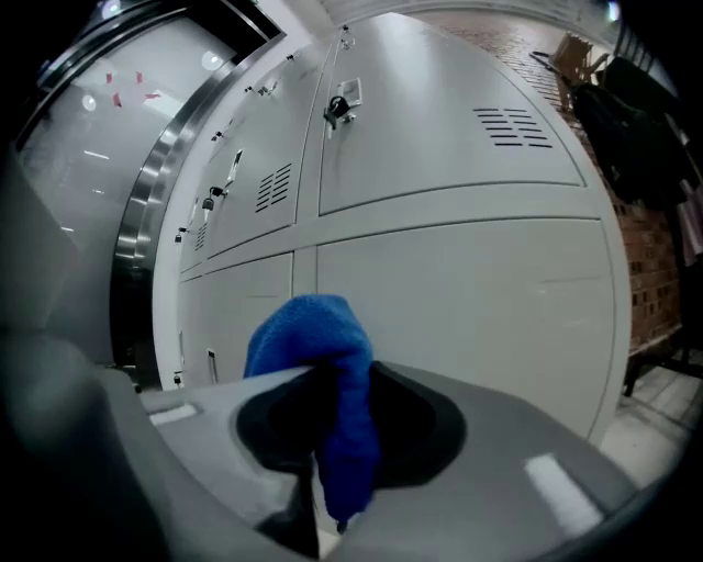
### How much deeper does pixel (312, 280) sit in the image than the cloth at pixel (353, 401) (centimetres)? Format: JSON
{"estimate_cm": 6.3}

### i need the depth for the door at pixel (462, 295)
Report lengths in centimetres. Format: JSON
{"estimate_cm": 10.0}

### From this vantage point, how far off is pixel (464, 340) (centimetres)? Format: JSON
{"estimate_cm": 9.6}

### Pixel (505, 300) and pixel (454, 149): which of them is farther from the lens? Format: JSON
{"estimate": "pixel (454, 149)"}

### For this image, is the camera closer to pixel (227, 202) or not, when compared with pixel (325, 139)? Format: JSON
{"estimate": false}

